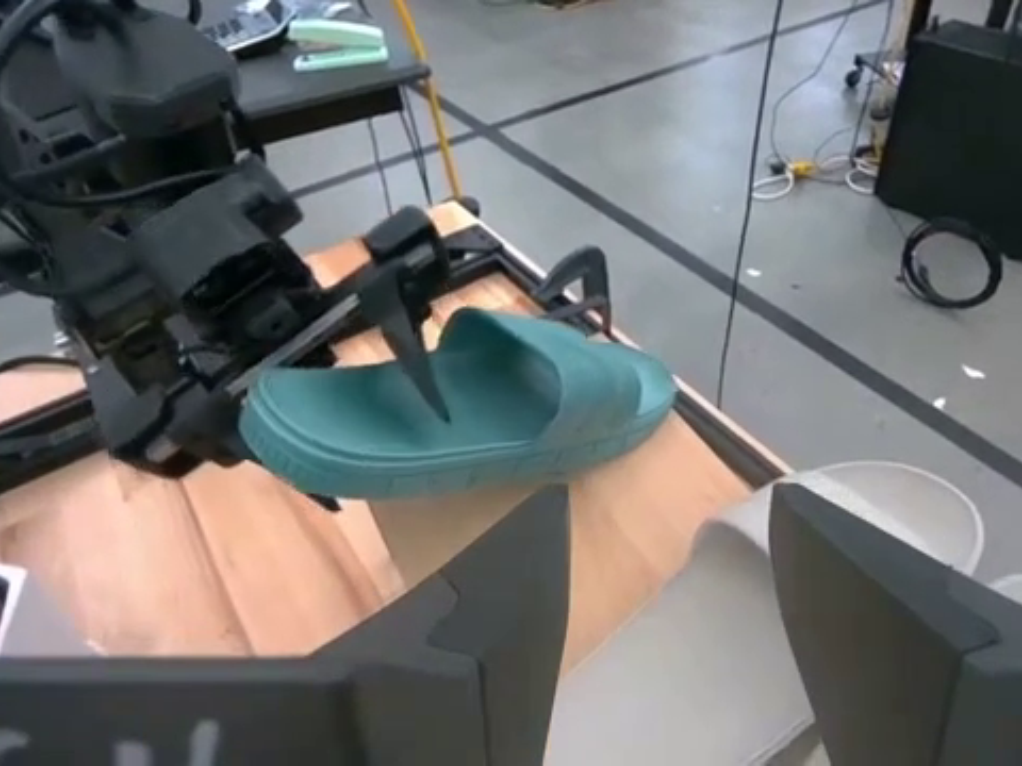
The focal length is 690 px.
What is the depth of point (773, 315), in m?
2.051
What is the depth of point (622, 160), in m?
2.782
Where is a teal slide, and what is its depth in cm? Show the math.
Pixel: (518, 364)
Opposite edges: (240, 427), (669, 374)
Span in the image = √((669 - 240)² + (427 - 374)²) = 432 px
True span ≈ 24.0 cm
Depth = focal length × true span / span in the image = 690 × 24.0 / 432 = 38.3 cm
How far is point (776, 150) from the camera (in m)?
2.769
